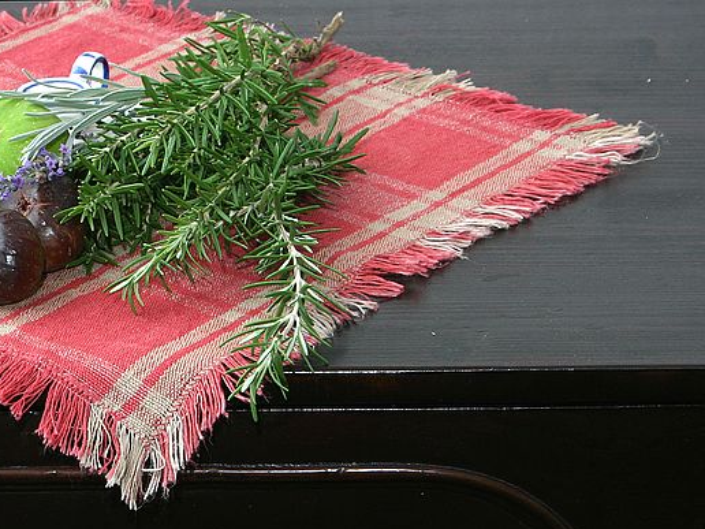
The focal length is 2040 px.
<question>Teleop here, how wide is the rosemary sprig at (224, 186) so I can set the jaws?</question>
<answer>Approximately 0.115 meters</answer>
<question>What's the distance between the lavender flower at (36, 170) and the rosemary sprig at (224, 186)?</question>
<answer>Approximately 0.074 meters</answer>
